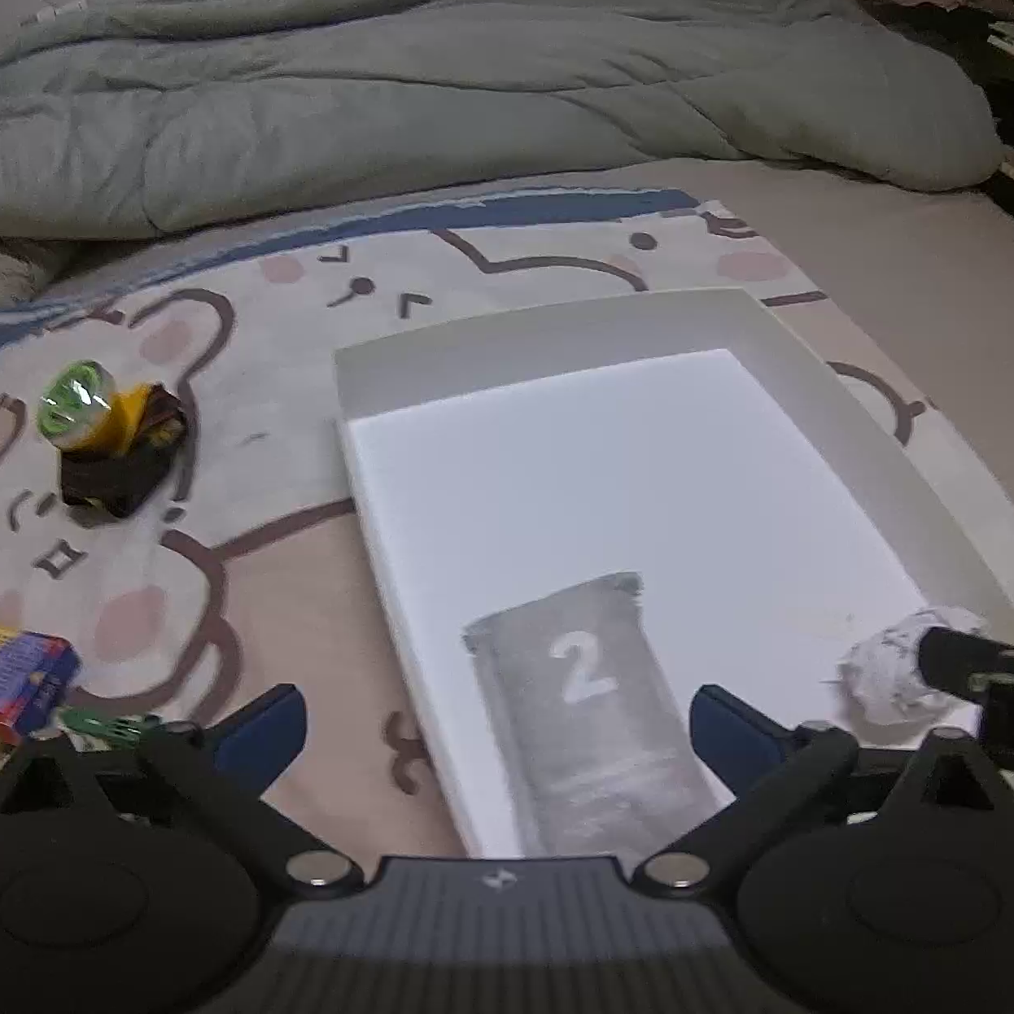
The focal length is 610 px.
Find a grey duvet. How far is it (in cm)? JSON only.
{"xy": [143, 119], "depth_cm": 44.4}
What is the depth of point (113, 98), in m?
0.436
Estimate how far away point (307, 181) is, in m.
0.515
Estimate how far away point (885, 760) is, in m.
0.082
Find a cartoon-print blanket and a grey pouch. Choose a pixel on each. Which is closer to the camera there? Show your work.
Cartoon-print blanket: at (234, 586), depth ≈ 27.6 cm
Grey pouch: at (605, 773), depth ≈ 20.7 cm
Depths: 20.7 < 27.6
Answer: grey pouch
